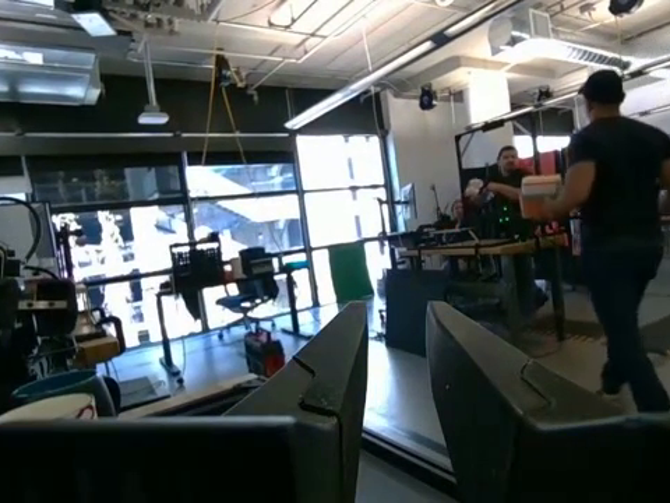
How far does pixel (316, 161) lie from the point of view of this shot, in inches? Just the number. 199.1
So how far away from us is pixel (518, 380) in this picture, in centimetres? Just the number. 6.8
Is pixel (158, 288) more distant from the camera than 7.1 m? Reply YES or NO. NO
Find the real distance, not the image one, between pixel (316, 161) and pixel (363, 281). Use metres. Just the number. 1.424
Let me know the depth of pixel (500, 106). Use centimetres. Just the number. 499.2
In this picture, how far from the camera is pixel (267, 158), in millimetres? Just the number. 4860
